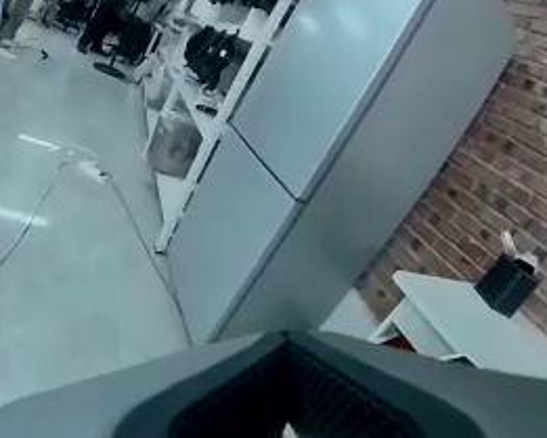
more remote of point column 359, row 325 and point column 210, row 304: Point column 359, row 325.
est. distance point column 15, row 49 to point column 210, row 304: 323 centimetres.
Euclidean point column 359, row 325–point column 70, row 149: 177 centimetres.
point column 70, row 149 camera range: 163 centimetres.
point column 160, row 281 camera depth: 127 centimetres.
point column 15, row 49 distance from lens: 230 centimetres.
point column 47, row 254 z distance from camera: 103 centimetres.
